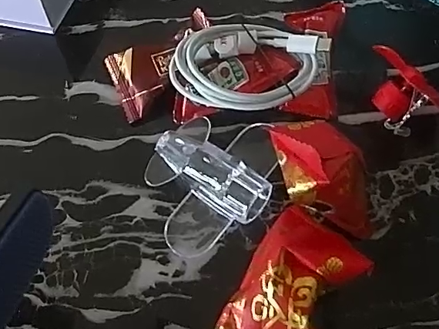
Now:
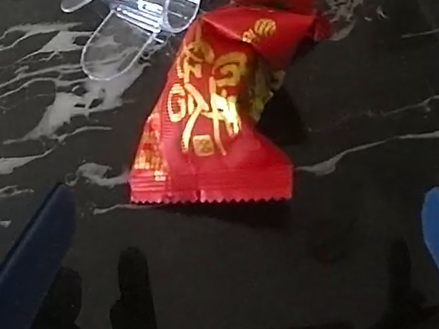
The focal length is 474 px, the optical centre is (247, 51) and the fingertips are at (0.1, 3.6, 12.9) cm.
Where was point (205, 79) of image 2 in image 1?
[285, 298]
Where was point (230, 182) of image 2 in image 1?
out of view
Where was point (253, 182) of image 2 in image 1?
out of view
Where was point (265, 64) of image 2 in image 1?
[327, 283]
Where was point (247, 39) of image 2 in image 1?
[320, 272]
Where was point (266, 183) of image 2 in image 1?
out of view
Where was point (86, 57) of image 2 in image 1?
[169, 230]
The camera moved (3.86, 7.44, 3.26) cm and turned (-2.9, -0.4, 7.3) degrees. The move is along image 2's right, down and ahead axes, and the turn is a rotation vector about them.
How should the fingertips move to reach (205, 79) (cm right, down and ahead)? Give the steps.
Same point in image 1: (285, 298)
Lens distortion: too large to triangulate
Estimated depth: about 13.3 cm
Right of the camera = (x - centre x) * depth / focal length = (205 - 247) * 13.3 / 474 = -1.2 cm
Down from the camera = (y - centre y) * depth / focal length = (79 - 51) * 13.3 / 474 = 0.8 cm
Offset = (right, down, depth) - fingertips = (-1.2, 0.8, 13.3) - (0.1, 3.6, 12.9) = (-1.3, -2.8, 0.4) cm
Between the fingers? no
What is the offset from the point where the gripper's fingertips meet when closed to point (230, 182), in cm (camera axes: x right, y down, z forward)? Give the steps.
Same point in image 1: out of view, so can't triangulate
Estimated depth: about 13.1 cm
Right of the camera = (x - centre x) * depth / focal length = (230 - 247) * 13.1 / 474 = -0.5 cm
Down from the camera = (y - centre y) * depth / focal length = (182 - 51) * 13.1 / 474 = 3.6 cm
Offset = (right, down, depth) - fingertips = (-0.5, 3.6, 13.1) - (0.1, 3.6, 12.9) = (-0.6, 0.0, 0.2) cm
Between the fingers? yes
